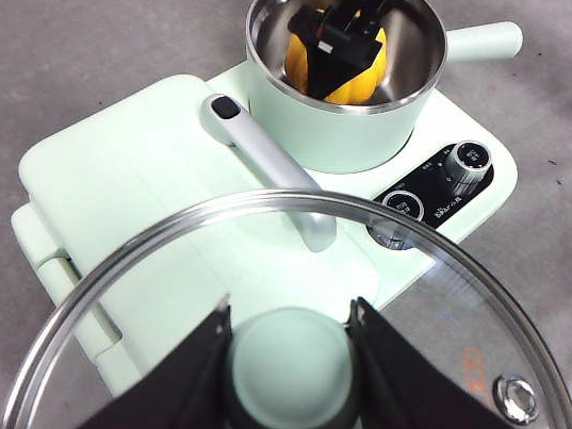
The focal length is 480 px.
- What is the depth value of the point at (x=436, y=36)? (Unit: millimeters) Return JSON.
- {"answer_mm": 381}
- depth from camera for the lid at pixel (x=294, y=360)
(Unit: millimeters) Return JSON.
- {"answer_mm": 102}
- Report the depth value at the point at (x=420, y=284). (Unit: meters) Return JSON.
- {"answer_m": 0.412}
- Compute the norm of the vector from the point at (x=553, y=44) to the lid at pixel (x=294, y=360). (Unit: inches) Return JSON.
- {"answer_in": 24.8}
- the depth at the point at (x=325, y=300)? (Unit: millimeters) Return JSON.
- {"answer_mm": 325}
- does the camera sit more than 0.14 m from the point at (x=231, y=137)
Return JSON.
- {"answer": true}
